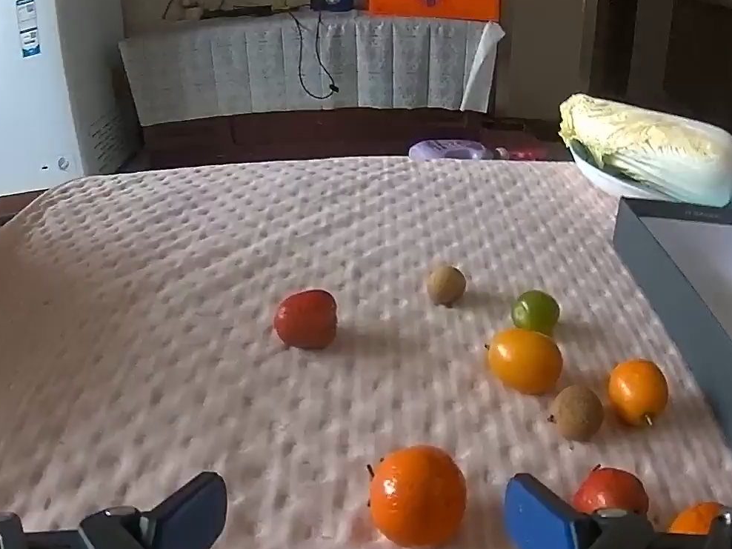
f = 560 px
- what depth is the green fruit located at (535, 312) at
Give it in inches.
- 12.1 in.
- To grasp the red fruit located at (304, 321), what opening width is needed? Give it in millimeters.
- 34 mm.
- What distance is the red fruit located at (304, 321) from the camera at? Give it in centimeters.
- 29.7 cm.
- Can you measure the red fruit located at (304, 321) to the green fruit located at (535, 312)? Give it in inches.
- 5.1 in.
